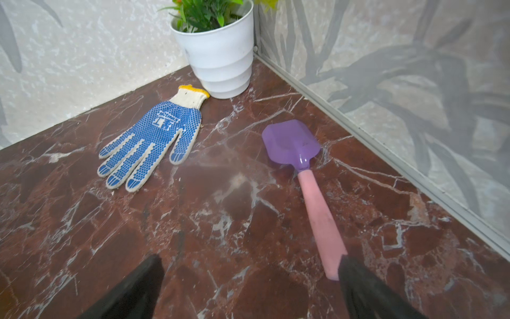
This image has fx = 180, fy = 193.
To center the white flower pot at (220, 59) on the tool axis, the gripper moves 2 in left and 4 in up.
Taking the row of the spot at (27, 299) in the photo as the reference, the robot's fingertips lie above it.
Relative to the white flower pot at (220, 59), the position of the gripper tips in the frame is lower.
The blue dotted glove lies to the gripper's left.
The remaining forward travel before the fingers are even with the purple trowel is 6 in.
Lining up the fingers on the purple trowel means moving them 2 in right and 0 in up.
